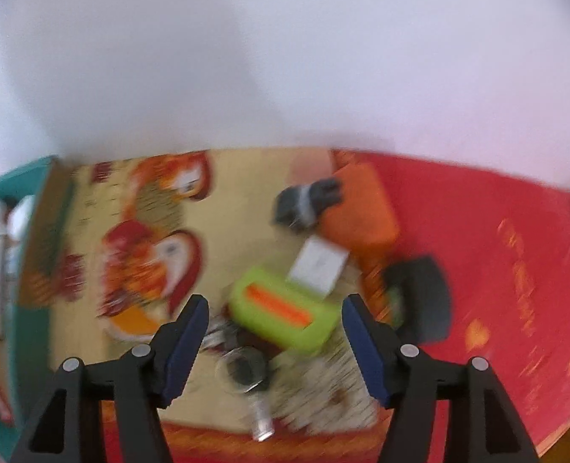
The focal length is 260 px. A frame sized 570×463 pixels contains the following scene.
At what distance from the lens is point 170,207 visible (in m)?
0.206

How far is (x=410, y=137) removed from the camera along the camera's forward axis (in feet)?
0.655

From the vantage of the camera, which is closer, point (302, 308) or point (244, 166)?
point (302, 308)

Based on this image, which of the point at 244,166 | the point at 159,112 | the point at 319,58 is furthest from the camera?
the point at 244,166

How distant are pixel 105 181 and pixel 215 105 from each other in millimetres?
143

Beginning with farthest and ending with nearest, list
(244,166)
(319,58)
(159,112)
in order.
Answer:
(244,166), (159,112), (319,58)

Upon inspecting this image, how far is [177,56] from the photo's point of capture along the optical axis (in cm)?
13.5

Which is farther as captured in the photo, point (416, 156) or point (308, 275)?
point (416, 156)

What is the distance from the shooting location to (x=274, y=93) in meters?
0.169

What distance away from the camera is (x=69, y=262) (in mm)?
180

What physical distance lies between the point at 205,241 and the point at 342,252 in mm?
104

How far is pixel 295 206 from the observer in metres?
0.180

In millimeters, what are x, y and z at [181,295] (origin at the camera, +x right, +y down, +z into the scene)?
(-75, 47, 176)

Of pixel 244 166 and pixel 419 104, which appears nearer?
pixel 419 104

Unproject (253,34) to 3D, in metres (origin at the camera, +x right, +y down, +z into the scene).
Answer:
(-0.018, -0.122, 0.126)

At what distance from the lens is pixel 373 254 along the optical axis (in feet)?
0.574

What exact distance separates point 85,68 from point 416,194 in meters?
0.298

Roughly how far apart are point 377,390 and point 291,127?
19.2 cm

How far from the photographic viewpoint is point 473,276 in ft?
0.594

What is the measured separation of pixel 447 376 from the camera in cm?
6.3

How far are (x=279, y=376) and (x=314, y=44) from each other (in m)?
0.217

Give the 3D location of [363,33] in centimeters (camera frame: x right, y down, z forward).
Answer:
(5.1, -12.3, 12.2)

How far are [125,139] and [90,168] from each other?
70 mm
